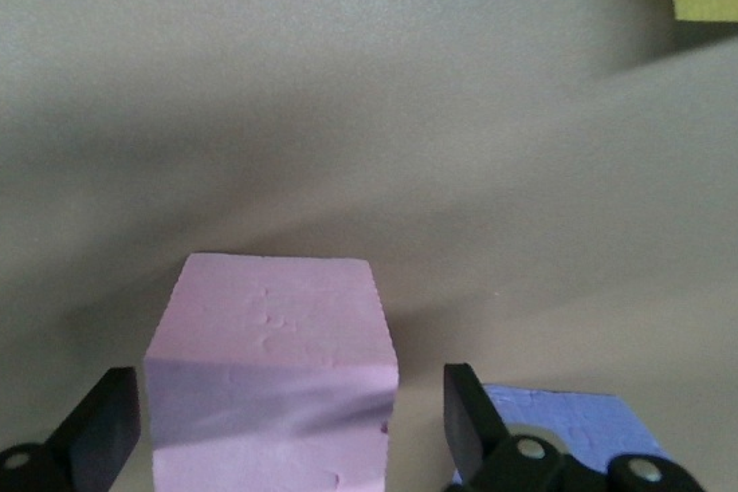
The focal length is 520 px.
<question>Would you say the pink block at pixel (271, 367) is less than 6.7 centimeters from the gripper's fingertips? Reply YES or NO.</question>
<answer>YES</answer>
